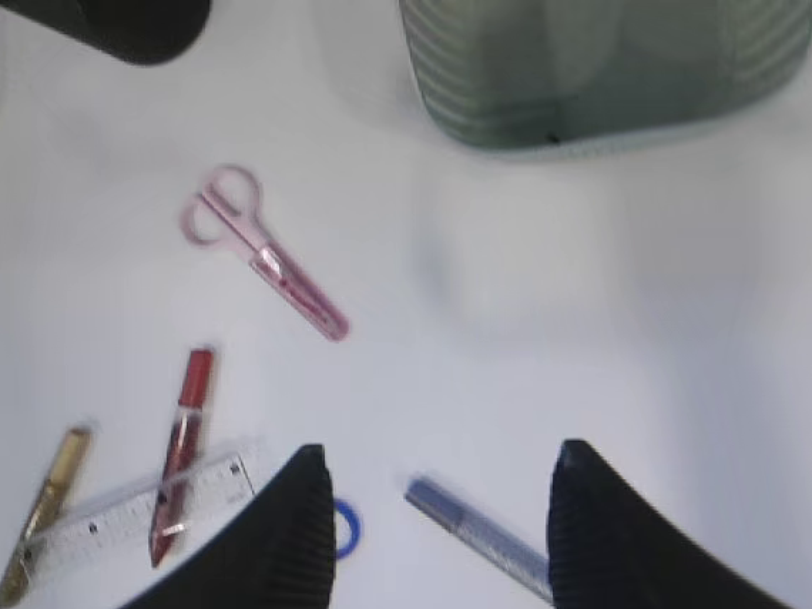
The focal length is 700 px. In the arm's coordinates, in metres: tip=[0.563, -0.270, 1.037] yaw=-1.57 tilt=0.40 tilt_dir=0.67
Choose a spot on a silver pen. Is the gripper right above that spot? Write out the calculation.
Silver pen: pixel (496, 545)
Going straight down, the gripper lands at: (549, 310)
Offset right in the image ≈ -0.024 m
Offset up in the image ≈ -0.120 m
Image right, in the arm's axes = (cos(yaw), sin(yaw)) = (cos(-1.57), sin(-1.57)) = (0.001, -1.000)
Image up, in the arm's axes = (-sin(yaw), cos(yaw)) = (1.000, 0.001)
Move = offset right × image right + offset up × image up = -0.024 × (0.001, -1.000) + (-0.120) × (1.000, 0.001) = (-0.120, 0.024) m
Target = tip + move = (0.563, -0.270) + (-0.120, 0.024) = (0.443, -0.246) m
Distance to move = √((-0.120)² + 0.024²) = 0.122 m
Lined up (within 0.02 m)? 0.122 ≥ 0.02, so no
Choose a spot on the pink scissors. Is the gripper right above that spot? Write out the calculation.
Pink scissors: pixel (244, 236)
Going straight down, the gripper lands at: (549, 310)
Offset right in the image ≈ -0.171 m
Offset up in the image ≈ 0.038 m
Image right, in the arm's axes = (cos(yaw), sin(yaw)) = (cos(-1.57), sin(-1.57)) = (0.001, -1.000)
Image up, in the arm's axes = (-sin(yaw), cos(yaw)) = (1.000, 0.001)
Move = offset right × image right + offset up × image up = -0.171 × (0.001, -1.000) + 0.038 × (1.000, 0.001) = (0.038, 0.171) m
Target = tip + move = (0.563, -0.270) + (0.038, 0.171) = (0.601, -0.099) m
Distance to move = √(0.038² + 0.171²) = 0.175 m
Lined up (within 0.02 m)? 0.175 ≥ 0.02, so no
